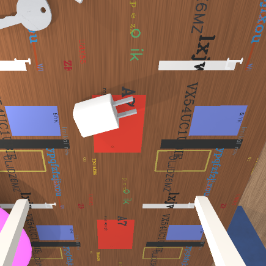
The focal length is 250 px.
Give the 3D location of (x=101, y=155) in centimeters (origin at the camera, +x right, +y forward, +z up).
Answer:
(-3.4, 26.3, -2.4)

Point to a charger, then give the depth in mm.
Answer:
(100, 114), 207 mm

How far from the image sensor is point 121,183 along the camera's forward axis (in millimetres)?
288

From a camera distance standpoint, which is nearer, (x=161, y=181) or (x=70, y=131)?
(x=70, y=131)

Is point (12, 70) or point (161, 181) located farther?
point (161, 181)

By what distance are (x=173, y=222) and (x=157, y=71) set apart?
210 millimetres

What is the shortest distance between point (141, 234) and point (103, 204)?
80 mm

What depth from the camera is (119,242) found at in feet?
1.156

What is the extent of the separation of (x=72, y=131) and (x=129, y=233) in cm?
18.1

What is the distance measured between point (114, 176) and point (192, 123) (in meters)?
0.103

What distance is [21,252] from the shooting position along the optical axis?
0.326 metres

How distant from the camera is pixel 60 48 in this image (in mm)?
199

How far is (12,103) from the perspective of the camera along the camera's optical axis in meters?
0.221

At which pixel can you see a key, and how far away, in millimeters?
(25, 14), 180 millimeters

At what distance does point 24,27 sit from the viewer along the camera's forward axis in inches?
7.37

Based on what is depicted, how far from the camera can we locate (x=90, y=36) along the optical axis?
7.73 inches

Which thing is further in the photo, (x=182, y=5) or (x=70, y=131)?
(x=70, y=131)

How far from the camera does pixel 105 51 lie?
204 millimetres

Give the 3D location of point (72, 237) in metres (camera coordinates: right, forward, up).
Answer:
(-0.084, 0.339, -0.147)
